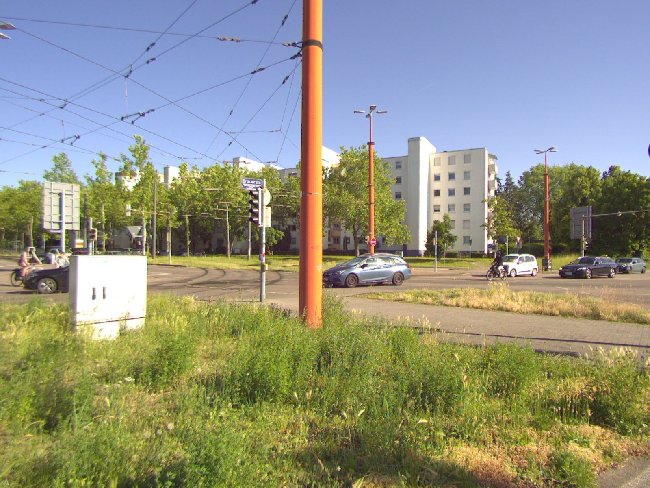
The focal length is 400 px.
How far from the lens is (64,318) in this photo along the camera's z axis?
6.62m

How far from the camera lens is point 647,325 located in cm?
823

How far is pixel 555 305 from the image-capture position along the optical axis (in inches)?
409

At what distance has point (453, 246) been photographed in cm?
7112

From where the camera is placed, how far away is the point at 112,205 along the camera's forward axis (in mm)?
71648

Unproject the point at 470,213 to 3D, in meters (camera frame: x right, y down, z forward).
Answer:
(25.54, -5.17, 69.81)

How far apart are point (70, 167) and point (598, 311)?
6472 centimetres

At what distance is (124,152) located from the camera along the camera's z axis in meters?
45.6

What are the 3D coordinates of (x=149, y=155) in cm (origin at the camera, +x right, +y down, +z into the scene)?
(-2059, -994, 4737)

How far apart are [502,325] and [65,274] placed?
7998mm

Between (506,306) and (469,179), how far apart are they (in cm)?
6378

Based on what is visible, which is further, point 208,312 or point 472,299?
point 472,299

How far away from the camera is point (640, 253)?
5904 cm

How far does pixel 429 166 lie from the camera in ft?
241

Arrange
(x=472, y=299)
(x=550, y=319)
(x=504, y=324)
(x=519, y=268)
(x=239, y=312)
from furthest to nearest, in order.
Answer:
(x=519, y=268), (x=472, y=299), (x=550, y=319), (x=504, y=324), (x=239, y=312)

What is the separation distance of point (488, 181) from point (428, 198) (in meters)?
10.8

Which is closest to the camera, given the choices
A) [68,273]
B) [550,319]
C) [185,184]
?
[68,273]

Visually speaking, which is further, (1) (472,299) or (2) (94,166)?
(2) (94,166)

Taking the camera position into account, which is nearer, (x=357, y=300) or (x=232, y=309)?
(x=232, y=309)

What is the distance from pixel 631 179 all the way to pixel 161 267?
6287cm

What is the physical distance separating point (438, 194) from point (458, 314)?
66.2 m

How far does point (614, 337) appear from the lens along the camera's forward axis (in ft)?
22.9

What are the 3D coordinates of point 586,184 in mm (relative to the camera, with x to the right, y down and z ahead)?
(48908, -10628, 73955)
